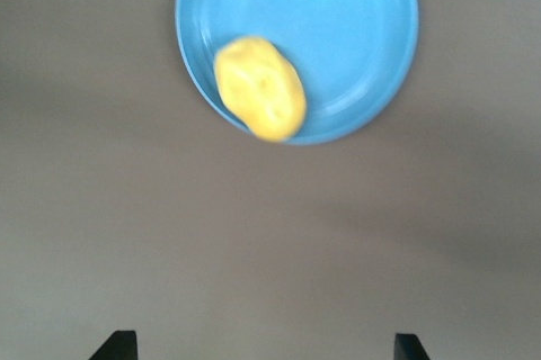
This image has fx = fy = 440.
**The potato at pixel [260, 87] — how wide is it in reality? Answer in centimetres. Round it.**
6 cm

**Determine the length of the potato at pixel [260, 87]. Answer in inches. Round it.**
4 in

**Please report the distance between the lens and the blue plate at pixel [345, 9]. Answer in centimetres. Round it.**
37 cm

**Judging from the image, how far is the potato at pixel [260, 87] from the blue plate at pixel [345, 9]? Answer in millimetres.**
99 mm

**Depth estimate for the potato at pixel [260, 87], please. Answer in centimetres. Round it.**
35 cm

